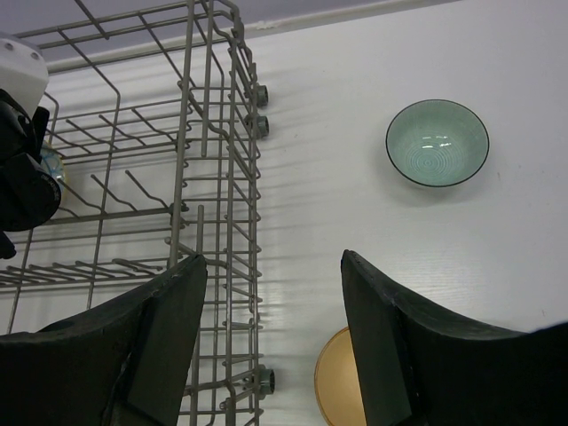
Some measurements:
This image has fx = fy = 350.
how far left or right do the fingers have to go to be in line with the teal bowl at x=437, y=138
191mm to the right
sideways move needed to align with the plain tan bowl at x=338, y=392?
60mm to the right
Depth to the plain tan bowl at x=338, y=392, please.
About 362mm
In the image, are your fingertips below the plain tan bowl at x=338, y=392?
No
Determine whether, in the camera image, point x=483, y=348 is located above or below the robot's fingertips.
Below
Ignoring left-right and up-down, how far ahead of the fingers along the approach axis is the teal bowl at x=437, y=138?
About 263mm
